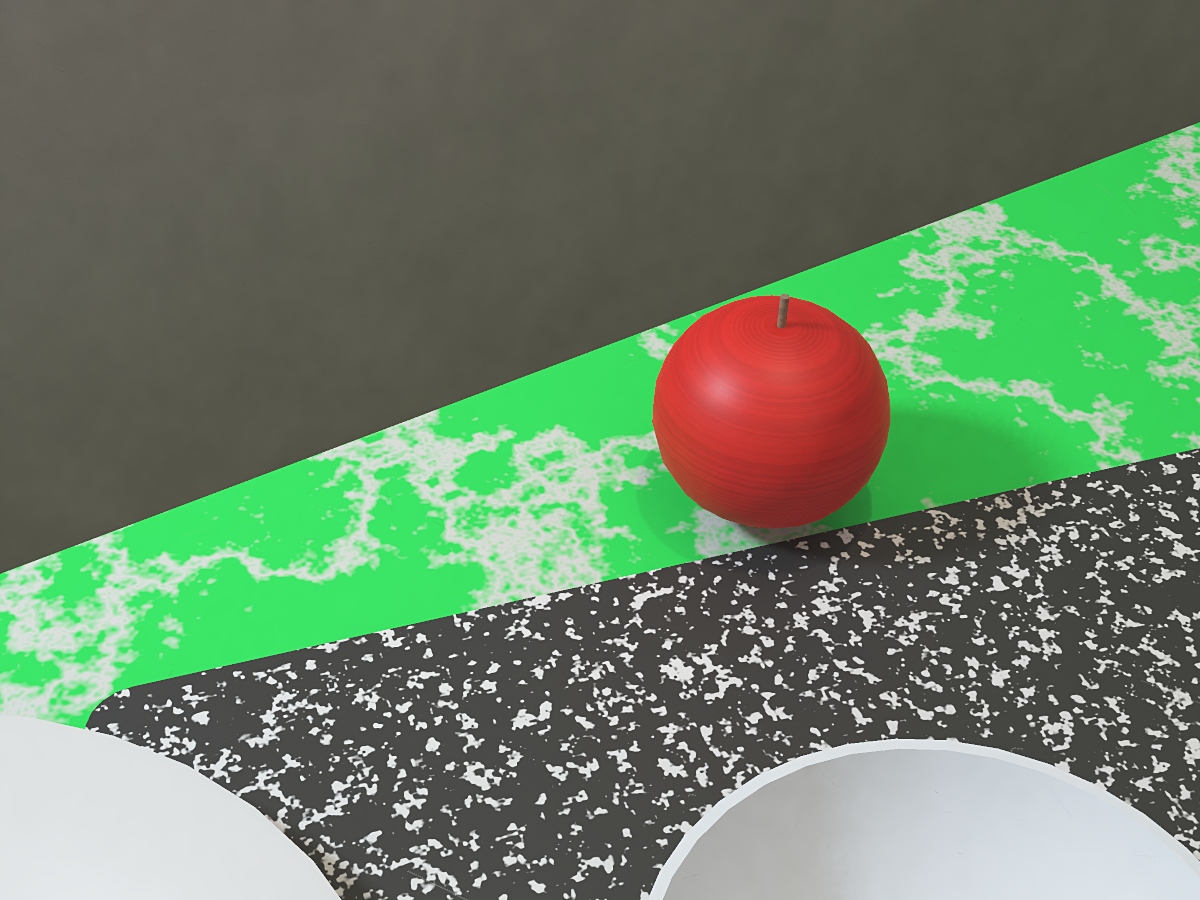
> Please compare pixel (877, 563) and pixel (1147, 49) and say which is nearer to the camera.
Pixel (877, 563)
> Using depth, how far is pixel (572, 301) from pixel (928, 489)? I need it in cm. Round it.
56 cm
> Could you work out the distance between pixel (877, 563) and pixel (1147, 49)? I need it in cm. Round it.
86 cm
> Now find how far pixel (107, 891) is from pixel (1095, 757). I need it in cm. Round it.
25 cm
